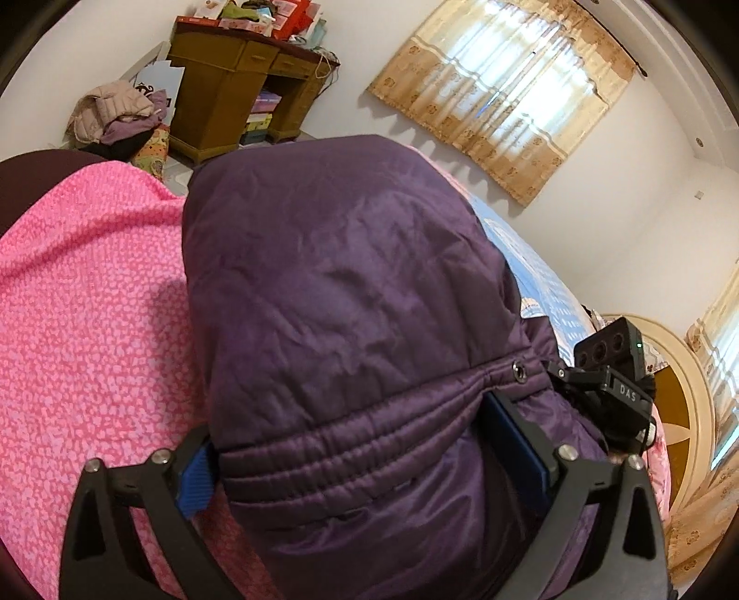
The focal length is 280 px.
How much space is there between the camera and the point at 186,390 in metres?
0.127

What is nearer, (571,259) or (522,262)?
(522,262)

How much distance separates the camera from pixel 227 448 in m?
0.072

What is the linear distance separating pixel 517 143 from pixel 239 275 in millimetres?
2185

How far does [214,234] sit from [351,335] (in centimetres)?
6.2

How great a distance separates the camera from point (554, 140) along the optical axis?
4.587ft

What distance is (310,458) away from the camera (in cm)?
7.2

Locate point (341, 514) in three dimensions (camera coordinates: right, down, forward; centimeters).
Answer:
(-0.6, 6.2, 7.2)

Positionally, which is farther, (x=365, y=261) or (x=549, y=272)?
(x=549, y=272)

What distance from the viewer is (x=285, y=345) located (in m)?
0.078

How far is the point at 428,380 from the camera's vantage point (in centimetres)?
9.2

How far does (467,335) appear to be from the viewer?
101mm

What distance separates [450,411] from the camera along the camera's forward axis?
0.091 m

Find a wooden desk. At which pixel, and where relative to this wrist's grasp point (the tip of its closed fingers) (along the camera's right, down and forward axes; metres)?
(240, 101), offset (-0.601, -1.105, 0.903)

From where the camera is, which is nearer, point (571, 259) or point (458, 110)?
point (458, 110)

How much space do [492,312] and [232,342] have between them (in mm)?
94

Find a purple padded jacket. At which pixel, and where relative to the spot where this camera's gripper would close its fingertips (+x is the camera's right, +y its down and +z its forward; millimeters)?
(342, 295), offset (-6, -41, -45)

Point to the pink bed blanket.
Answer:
[78, 323]

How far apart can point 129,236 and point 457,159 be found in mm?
2136

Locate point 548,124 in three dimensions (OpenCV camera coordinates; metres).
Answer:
(1.317, -1.343, 1.344)
